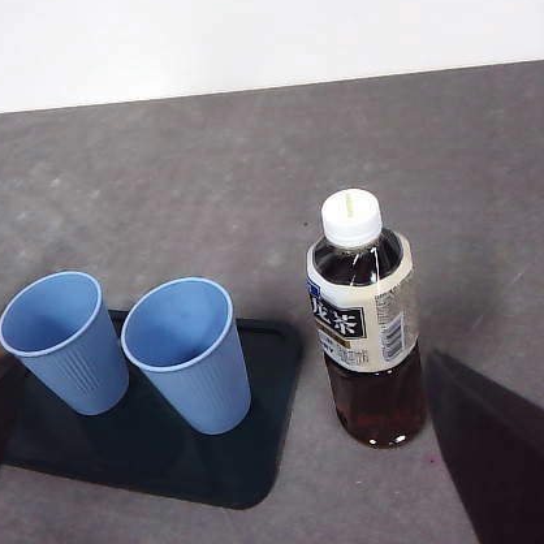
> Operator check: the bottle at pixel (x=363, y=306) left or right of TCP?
right
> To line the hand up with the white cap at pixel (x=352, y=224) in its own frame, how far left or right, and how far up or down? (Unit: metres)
right 0.067 metres and down 0.036 metres
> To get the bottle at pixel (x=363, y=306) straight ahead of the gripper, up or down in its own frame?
down
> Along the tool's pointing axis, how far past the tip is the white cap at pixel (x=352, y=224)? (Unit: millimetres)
182 millimetres
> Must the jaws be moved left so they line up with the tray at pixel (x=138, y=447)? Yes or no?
yes
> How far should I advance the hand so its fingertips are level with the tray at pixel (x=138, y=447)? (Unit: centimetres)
27.2 centimetres
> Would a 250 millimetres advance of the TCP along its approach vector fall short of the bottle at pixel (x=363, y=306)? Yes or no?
no
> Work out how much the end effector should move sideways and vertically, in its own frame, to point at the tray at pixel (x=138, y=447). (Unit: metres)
left 0.068 metres and down 0.260 metres
